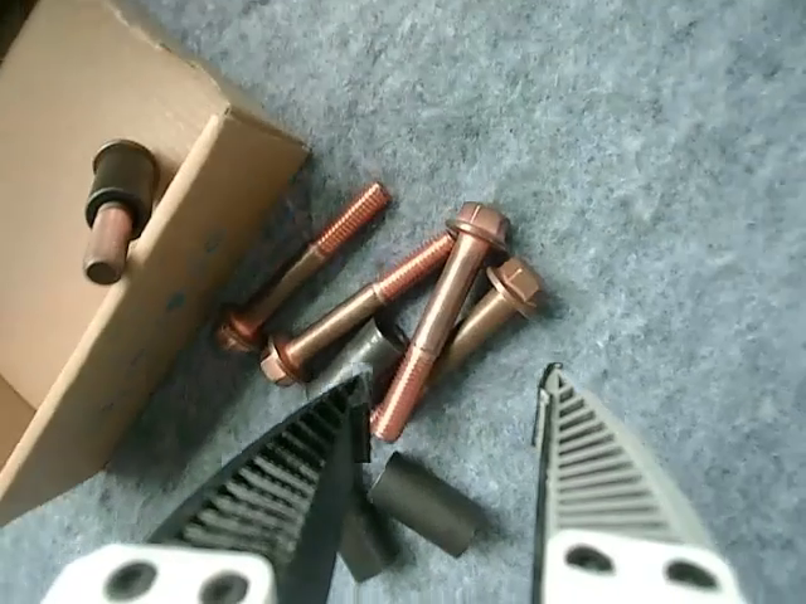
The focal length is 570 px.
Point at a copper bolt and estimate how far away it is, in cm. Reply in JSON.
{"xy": [480, 225], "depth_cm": 16.1}
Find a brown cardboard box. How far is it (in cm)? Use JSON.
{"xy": [91, 76], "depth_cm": 20.8}
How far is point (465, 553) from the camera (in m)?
0.187
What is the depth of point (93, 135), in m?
0.209
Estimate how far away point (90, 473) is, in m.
0.215
